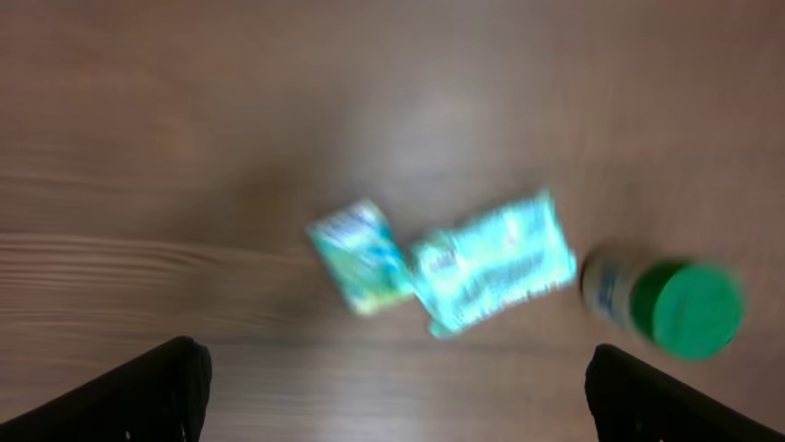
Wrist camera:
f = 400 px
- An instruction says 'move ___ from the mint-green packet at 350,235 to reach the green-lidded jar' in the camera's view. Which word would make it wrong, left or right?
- left
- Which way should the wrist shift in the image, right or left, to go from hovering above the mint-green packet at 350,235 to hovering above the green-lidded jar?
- right
